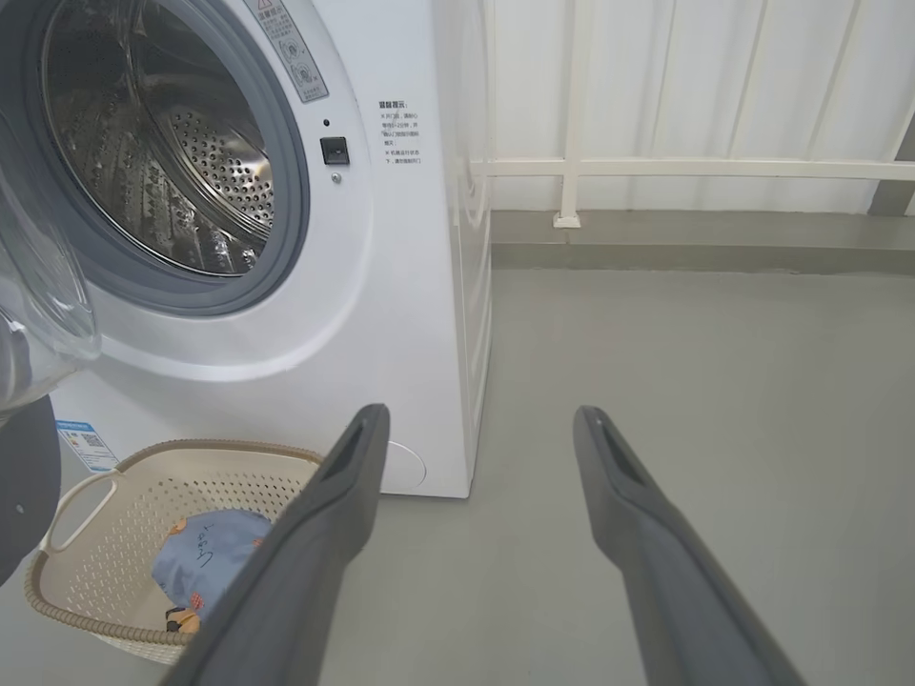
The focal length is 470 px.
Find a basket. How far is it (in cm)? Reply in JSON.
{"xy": [187, 477], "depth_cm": 61.8}
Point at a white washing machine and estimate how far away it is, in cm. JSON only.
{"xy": [251, 282], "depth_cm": 48.7}
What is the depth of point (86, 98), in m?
0.57
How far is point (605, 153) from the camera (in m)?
1.29
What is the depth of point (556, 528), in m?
0.63
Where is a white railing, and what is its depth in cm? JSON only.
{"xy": [903, 172], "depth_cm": 112.6}
